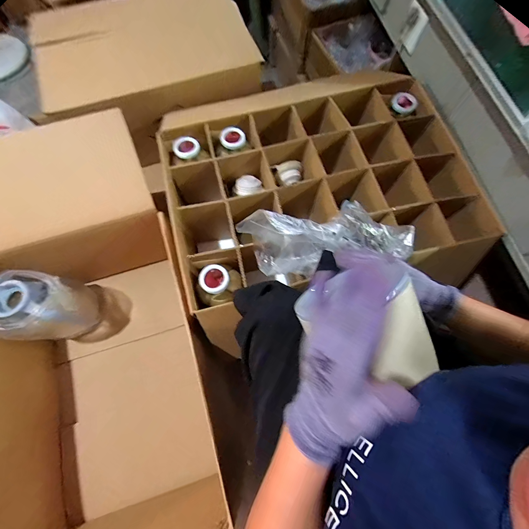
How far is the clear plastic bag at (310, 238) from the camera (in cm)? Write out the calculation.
Edges: (253, 245), (415, 228)
Real size ≈ 30.9 cm
Apparent size = √((415 - 253)² + (245 - 228)²) = 163 px
Focal length ≈ 260 px
Depth = focal length · real size / apparent size = 260 · 30.9 / 163 = 49.3 cm
